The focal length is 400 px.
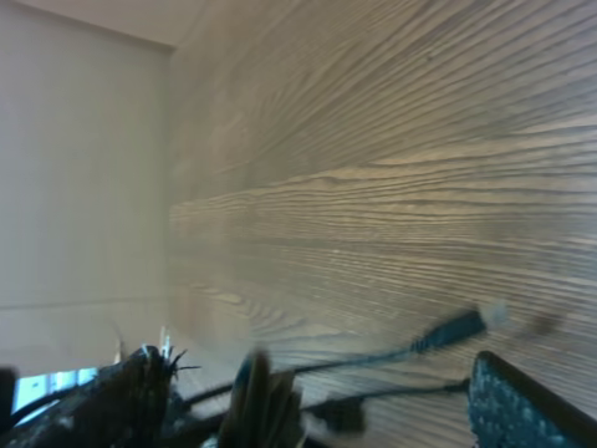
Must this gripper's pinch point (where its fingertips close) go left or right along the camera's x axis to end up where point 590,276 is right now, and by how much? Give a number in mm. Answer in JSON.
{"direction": "right", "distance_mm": 154}

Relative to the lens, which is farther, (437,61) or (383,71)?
(383,71)

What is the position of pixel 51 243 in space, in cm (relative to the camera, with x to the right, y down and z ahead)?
(-53.9, 4.2, 91.5)

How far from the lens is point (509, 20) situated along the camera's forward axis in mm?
252

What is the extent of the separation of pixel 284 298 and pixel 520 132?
1.117ft

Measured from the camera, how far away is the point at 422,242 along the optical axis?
0.314 metres

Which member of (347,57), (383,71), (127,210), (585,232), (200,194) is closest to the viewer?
(585,232)

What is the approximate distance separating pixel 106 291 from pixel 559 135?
0.969 m

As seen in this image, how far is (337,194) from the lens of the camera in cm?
41.2

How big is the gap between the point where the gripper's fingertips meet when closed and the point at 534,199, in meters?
0.205

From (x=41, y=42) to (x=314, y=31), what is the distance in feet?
2.552

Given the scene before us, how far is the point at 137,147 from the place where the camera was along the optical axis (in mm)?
1021

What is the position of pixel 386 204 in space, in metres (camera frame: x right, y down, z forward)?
(0.077, -0.017, 0.350)

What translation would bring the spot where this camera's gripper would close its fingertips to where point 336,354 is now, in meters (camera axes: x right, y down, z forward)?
(0.033, 0.098, 0.315)

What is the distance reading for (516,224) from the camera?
0.810ft

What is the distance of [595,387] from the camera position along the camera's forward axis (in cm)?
20.7

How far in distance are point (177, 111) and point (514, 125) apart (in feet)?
2.763

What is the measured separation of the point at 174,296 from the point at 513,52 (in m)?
0.868

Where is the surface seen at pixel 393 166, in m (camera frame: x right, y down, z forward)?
(0.082, -0.050, 0.342)

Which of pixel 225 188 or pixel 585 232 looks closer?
pixel 585 232

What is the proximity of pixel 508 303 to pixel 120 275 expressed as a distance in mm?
918

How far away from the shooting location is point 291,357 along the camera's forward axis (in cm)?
48.7

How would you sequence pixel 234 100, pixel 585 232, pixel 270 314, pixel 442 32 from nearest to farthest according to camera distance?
pixel 585 232 < pixel 442 32 < pixel 270 314 < pixel 234 100

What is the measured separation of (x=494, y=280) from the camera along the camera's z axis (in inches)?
10.24

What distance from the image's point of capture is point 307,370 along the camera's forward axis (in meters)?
0.457

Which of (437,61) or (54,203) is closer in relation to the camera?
(437,61)

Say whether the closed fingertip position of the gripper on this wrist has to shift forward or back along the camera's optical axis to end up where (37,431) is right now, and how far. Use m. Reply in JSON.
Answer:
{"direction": "back", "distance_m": 0.033}
